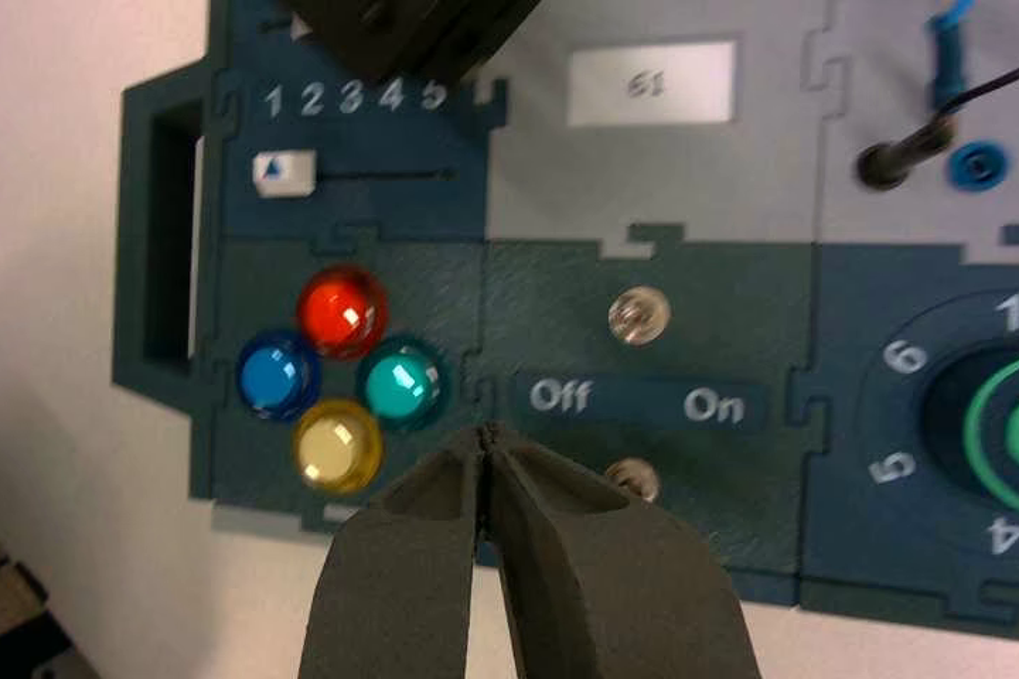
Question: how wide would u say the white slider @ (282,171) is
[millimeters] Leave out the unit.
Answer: 21

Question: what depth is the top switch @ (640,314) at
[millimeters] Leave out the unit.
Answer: 189

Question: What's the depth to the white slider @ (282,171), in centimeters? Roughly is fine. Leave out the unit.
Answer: 20

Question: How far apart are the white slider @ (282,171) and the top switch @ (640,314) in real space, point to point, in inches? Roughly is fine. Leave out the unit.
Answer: 5

